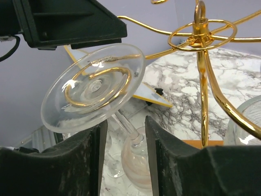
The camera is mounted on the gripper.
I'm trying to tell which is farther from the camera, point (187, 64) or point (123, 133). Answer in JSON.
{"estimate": "point (187, 64)"}
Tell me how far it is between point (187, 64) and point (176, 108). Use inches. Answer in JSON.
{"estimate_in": 9.4}
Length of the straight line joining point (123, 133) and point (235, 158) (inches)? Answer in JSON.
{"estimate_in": 19.2}
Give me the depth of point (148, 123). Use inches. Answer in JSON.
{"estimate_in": 4.8}
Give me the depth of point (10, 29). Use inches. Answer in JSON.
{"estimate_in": 6.6}
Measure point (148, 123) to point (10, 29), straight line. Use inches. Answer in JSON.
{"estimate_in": 6.9}
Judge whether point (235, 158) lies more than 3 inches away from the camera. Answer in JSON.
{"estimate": false}
